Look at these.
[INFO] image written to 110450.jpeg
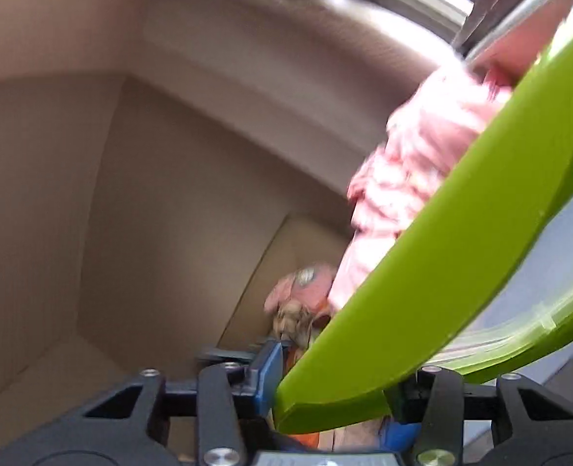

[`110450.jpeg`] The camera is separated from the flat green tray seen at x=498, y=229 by 6 centimeters.
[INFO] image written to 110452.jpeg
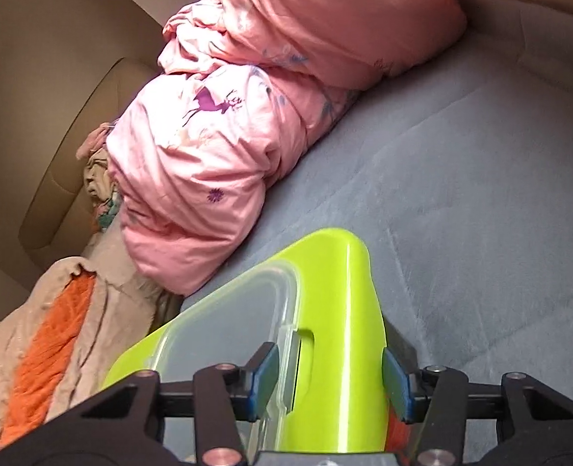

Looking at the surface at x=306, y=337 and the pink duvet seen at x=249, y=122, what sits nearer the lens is the surface at x=306, y=337.
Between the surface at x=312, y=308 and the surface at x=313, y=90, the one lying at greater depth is the surface at x=313, y=90.
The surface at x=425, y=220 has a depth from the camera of 35 centimeters.
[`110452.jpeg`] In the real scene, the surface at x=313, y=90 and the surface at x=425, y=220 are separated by 39 centimeters, point to point.
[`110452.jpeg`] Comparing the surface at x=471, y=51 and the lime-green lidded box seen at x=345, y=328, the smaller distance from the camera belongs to the lime-green lidded box seen at x=345, y=328.
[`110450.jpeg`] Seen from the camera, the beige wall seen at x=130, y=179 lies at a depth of 237 centimeters.
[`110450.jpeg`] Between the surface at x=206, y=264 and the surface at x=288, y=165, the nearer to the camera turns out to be the surface at x=288, y=165.
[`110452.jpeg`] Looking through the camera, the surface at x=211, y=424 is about 7 centimeters away.
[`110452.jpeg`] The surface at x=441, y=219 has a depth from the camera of 34 centimeters.
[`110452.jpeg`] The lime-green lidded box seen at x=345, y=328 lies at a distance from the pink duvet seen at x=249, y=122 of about 49 centimeters.
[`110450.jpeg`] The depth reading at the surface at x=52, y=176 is 198 centimeters.
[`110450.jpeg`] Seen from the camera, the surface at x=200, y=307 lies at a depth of 255 centimeters.
